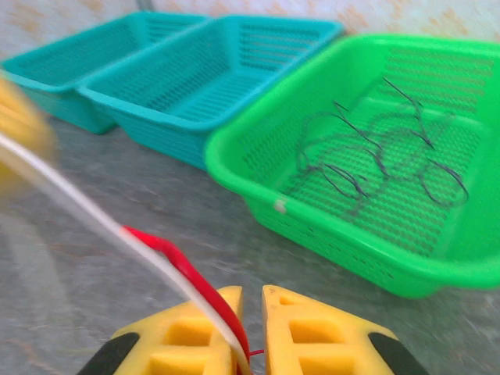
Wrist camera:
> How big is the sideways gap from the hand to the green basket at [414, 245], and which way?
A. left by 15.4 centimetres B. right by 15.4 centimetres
B
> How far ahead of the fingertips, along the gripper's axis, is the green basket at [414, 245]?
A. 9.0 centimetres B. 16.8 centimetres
B
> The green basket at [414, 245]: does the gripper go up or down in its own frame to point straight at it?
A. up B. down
B
